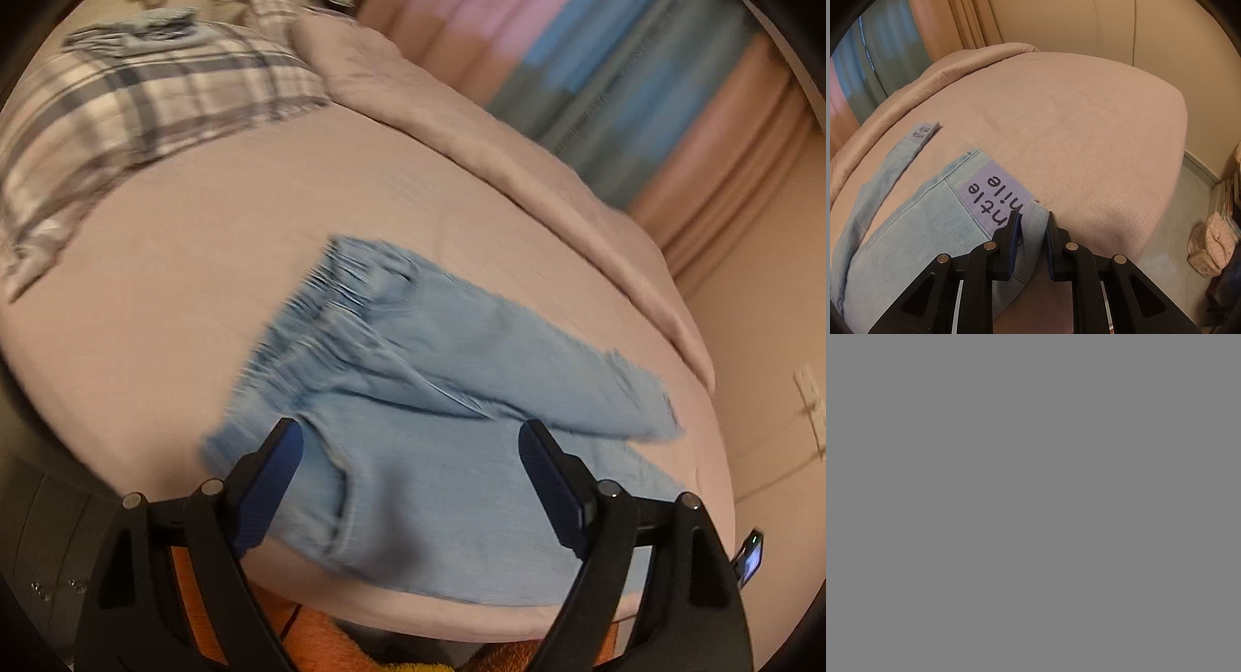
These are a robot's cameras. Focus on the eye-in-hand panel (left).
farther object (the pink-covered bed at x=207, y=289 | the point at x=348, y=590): The pink-covered bed at x=207, y=289
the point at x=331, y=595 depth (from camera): 123 millimetres
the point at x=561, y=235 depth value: 652 millimetres
